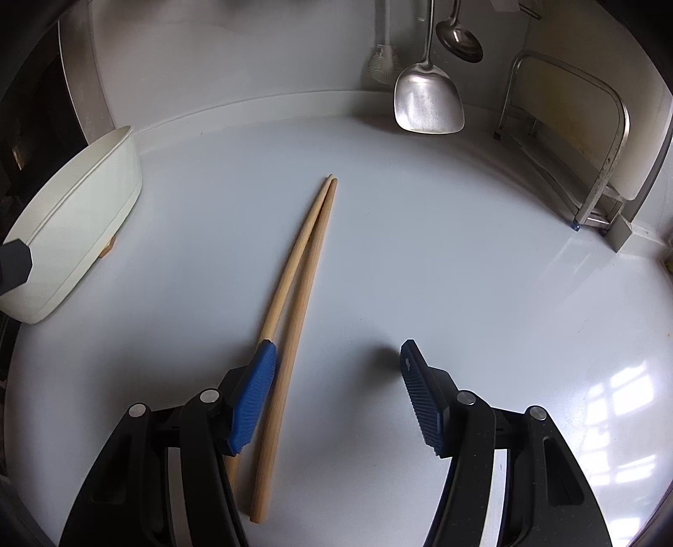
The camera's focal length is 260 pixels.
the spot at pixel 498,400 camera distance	11 cm
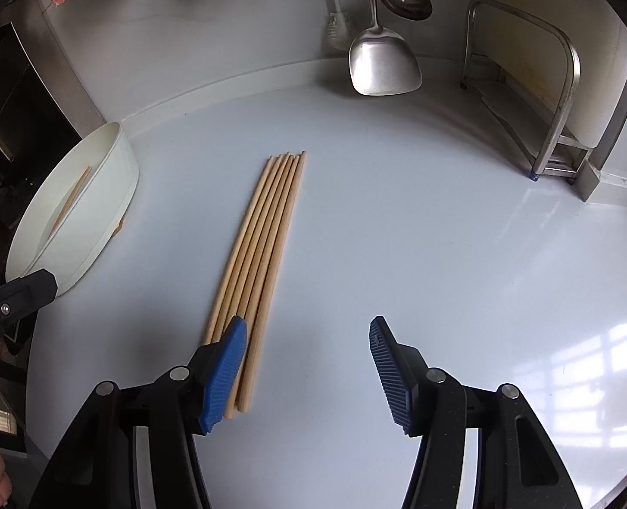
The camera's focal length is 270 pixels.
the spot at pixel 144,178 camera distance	31 cm
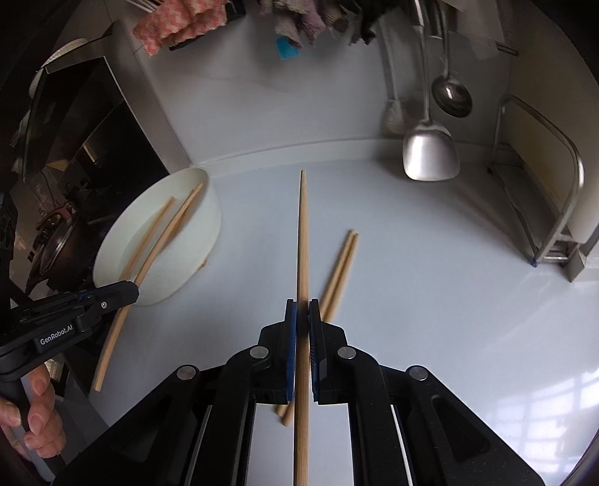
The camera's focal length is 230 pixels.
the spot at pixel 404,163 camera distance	31 cm
